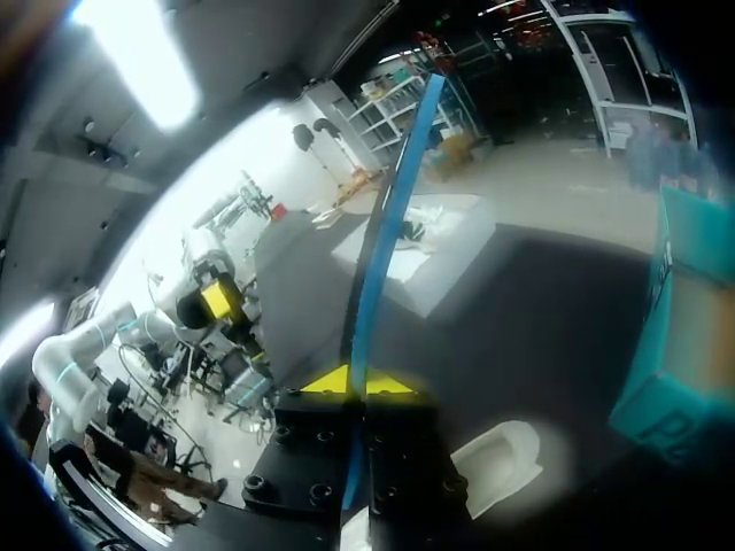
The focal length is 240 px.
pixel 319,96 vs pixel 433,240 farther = pixel 319,96
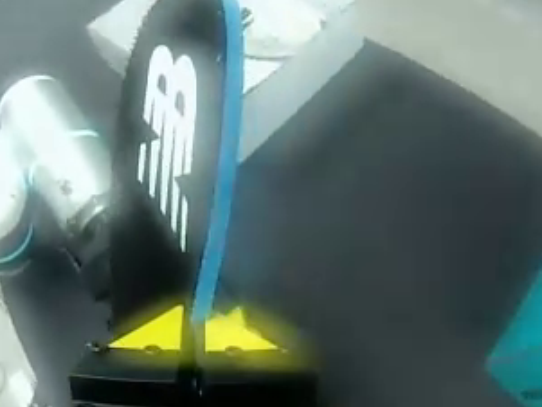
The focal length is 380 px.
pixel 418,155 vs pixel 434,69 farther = pixel 434,69
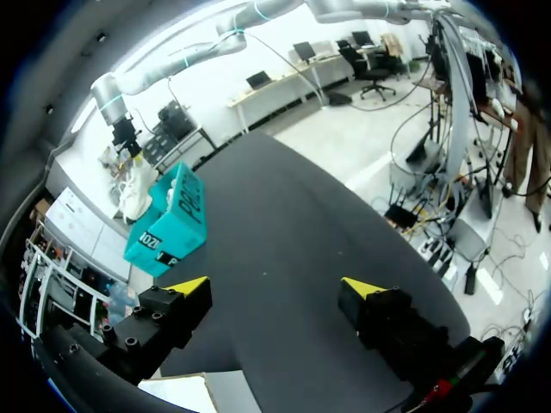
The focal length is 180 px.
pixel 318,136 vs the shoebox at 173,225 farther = pixel 318,136
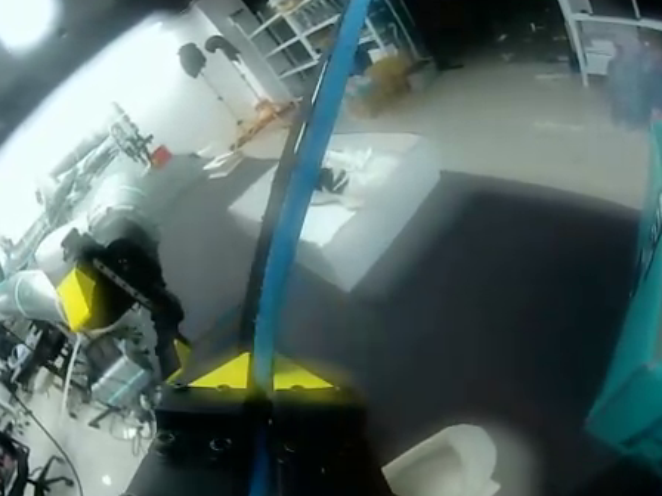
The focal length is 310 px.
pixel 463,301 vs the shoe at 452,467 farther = pixel 463,301
